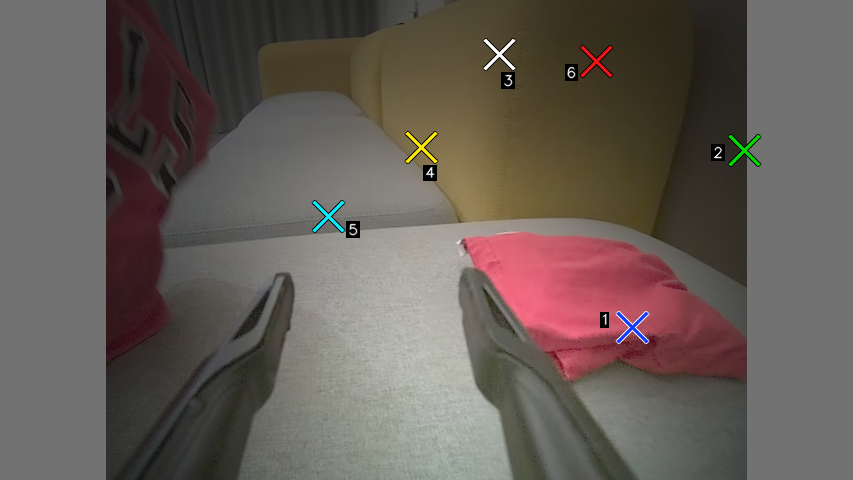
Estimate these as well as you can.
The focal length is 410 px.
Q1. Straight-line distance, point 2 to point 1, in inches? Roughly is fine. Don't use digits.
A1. twenty inches

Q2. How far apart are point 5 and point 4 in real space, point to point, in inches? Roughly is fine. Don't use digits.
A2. seventeen inches

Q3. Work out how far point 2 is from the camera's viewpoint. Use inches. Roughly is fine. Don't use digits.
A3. twenty-four inches

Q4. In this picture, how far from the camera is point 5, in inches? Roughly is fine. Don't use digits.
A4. twenty-six inches

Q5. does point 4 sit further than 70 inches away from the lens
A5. no

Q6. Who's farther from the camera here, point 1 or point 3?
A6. point 3

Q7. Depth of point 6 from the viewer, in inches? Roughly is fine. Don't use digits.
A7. twenty-four inches

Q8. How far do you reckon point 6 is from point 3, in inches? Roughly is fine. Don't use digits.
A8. five inches

